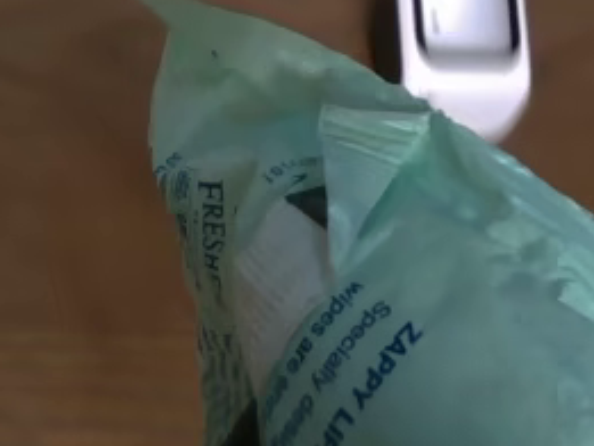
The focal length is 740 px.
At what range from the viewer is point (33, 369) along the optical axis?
389 mm

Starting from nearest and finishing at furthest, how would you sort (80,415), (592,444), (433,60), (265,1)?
1. (592,444)
2. (80,415)
3. (433,60)
4. (265,1)

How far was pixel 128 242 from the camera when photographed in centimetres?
42.2

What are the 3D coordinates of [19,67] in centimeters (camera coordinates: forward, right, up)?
(44.4, -16.5, 9.4)

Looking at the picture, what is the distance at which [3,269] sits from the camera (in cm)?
40.3

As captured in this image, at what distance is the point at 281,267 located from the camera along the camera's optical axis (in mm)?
82

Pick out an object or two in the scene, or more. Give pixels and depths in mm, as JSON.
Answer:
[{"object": "teal wipes pack", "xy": [454, 356], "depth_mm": 69}, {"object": "scanner", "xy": [458, 21], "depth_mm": 437}]

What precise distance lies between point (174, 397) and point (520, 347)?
1.145ft

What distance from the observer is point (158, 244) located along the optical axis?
1.394 ft

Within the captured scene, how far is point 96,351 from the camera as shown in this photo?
1.306ft

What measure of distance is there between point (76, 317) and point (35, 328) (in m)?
0.020

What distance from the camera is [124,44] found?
0.464 meters

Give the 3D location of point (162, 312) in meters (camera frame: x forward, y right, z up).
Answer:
(0.412, -0.072, -0.047)

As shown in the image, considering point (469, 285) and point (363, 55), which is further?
point (363, 55)

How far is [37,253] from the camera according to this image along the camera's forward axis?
40.9 cm

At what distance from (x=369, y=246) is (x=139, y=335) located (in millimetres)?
345

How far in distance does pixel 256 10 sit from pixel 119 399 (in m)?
0.262

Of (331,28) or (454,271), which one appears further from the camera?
(331,28)
